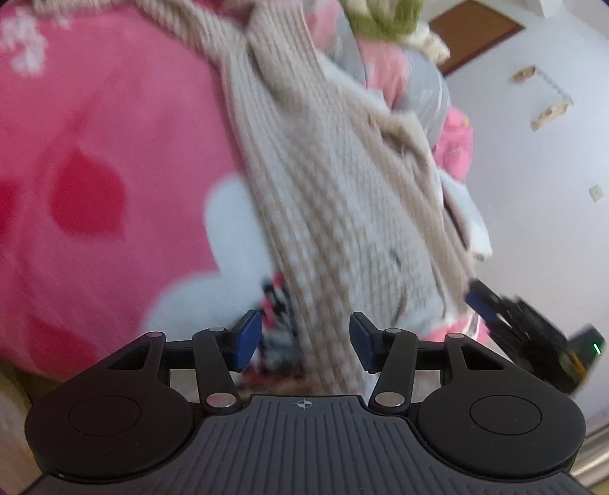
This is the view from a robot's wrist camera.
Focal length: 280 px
Question: Q: distance between point (468, 78) and point (378, 109)? Report lengths in cm.
Answer: 176.9 cm

Question: distance from camera to point (459, 118)? Report lengths in cm.
Answer: 79.1 cm

Question: what is distance of point (188, 352) to the camera
Report lengths in cm.
Answer: 8.6 cm

Question: Is point (378, 109) in excess of 80 cm from the lens?
Answer: Nope

Question: Tell me the distance from the viewpoint to point (468, 78). Report lengths in cm.
Answer: 156.4 cm

